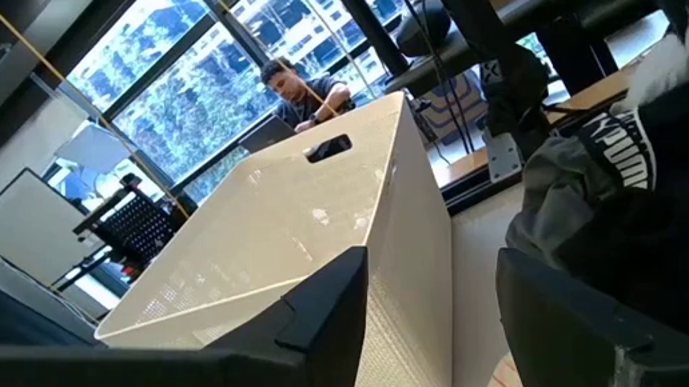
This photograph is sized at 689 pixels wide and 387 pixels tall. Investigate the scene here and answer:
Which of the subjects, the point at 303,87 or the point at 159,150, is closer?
the point at 303,87

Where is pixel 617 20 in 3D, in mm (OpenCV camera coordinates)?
(502, -319, 748)

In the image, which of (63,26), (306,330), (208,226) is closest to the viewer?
(306,330)

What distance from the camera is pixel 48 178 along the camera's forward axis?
3.81m

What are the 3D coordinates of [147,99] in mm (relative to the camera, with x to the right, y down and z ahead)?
(-1610, -775, 3690)

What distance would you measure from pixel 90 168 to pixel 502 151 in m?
3.66

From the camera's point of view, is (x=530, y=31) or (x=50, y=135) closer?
(x=530, y=31)

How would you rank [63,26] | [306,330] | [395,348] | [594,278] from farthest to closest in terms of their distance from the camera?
[63,26] > [395,348] > [594,278] > [306,330]

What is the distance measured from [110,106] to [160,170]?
64.5 centimetres

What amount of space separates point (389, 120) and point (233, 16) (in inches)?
120.08

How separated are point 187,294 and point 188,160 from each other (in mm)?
3557

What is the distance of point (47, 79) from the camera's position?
3.60 m

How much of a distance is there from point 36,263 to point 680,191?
15.266 feet

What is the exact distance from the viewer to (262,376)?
0.146ft

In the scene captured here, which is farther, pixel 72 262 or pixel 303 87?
pixel 72 262

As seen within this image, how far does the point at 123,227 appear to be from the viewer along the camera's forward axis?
2381 millimetres

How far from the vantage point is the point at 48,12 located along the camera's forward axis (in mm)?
3238

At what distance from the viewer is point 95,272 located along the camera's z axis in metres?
4.08

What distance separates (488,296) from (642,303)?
21.5 cm

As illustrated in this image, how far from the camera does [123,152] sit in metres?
3.52

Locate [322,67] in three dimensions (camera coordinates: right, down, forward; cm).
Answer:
(-16.2, -97.3, 335.8)

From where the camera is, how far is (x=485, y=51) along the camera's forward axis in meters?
0.54

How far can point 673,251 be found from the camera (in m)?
0.28
